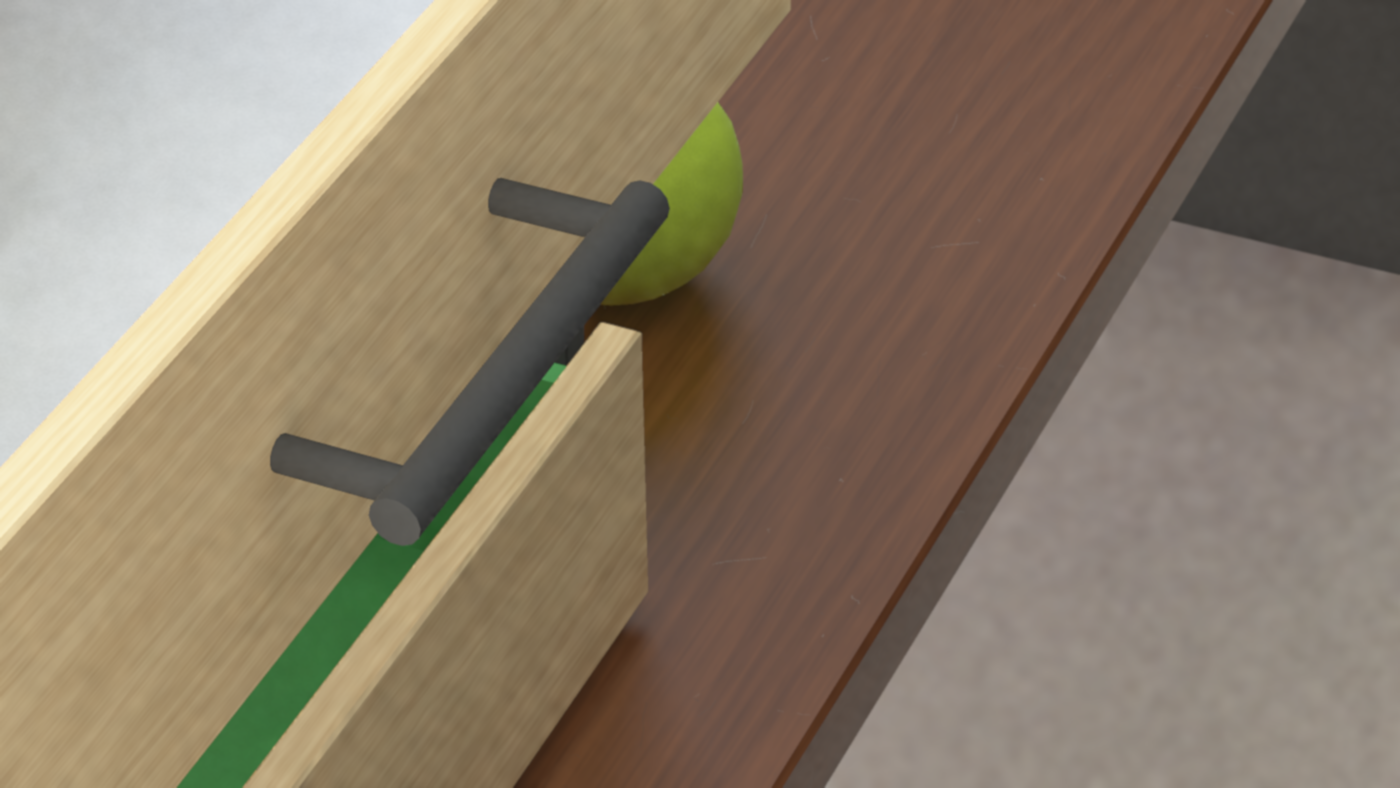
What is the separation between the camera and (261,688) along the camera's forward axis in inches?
41.73

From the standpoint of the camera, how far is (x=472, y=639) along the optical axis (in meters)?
0.977

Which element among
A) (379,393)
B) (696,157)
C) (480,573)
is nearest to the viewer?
(379,393)

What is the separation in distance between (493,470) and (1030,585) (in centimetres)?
131.2

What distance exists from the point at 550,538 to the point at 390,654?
3.50 inches

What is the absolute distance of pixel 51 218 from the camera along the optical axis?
0.884m

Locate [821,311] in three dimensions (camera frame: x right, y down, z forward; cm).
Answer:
(3.8, -2.6, 120.9)

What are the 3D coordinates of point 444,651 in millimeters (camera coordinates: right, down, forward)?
(-64, 64, 961)

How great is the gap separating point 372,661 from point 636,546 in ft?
0.515

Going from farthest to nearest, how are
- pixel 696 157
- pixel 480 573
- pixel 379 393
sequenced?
1. pixel 696 157
2. pixel 480 573
3. pixel 379 393

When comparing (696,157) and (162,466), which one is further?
(696,157)

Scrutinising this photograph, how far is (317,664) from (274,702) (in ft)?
0.061

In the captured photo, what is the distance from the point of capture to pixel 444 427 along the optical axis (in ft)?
2.426

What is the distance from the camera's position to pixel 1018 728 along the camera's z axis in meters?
2.176

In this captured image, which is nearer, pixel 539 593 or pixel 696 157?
pixel 539 593

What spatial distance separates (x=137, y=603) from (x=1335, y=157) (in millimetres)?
1863

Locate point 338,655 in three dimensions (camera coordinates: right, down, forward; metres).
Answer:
(-0.100, 0.072, 1.070)

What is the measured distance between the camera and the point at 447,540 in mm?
967

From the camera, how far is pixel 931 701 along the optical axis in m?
2.194

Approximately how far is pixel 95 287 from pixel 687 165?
1.107 ft

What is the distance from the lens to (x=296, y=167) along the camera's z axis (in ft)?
2.421

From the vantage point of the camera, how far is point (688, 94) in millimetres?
902
